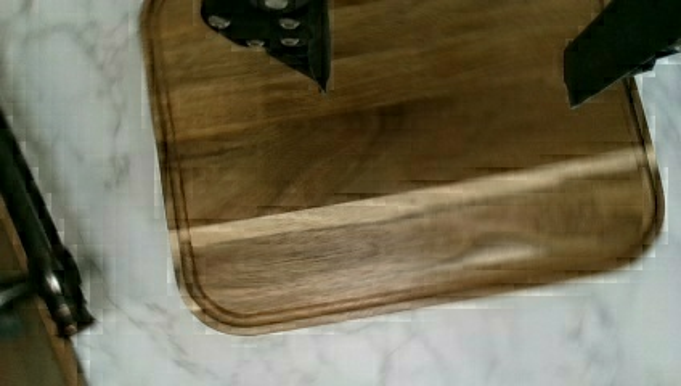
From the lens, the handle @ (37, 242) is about 31.6 cm away.
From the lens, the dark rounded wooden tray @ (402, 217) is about 39.2 cm away.
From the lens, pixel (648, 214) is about 40.5 cm away.
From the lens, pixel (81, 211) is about 40.0 cm away.
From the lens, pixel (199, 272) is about 38.2 cm away.
